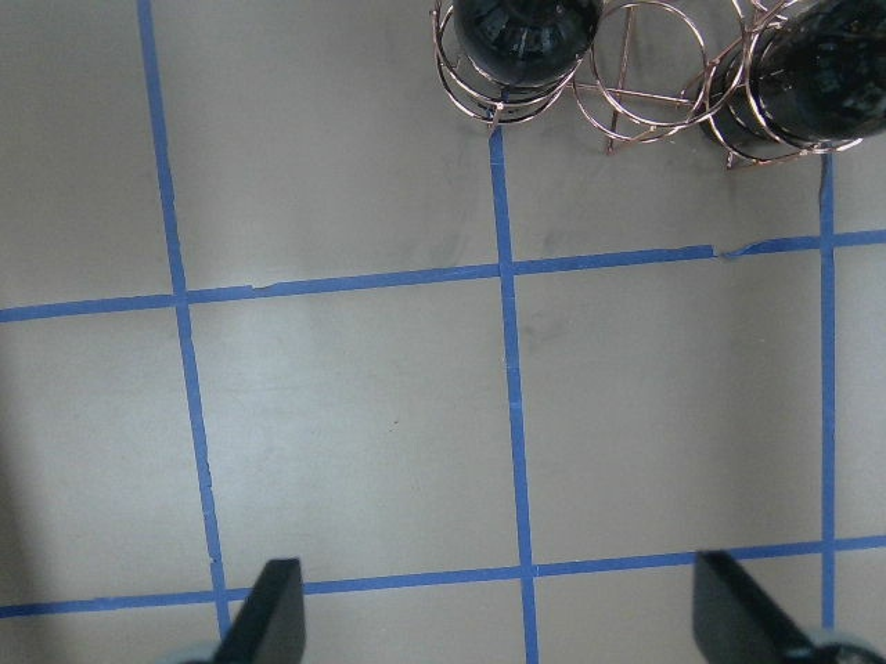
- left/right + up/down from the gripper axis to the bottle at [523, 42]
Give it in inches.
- Right: 0.9in, up: 7.0in
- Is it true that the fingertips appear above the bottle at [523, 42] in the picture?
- No
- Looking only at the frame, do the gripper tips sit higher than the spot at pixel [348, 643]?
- Yes
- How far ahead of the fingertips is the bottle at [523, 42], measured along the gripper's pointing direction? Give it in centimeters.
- 14.8cm
